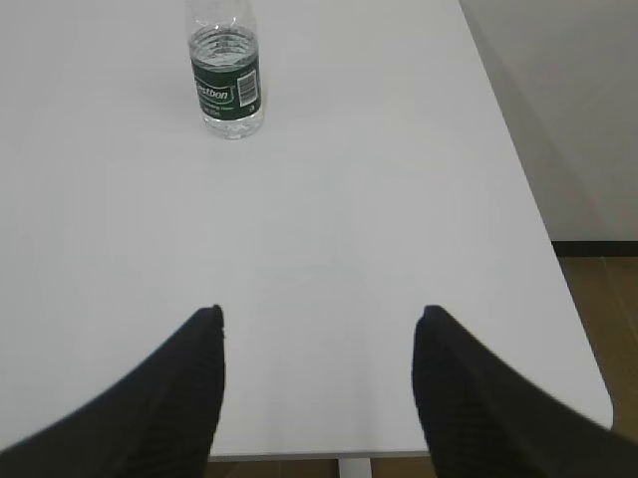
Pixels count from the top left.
need to line the fingers up with the bottle at (226, 73), which way, left or right? left
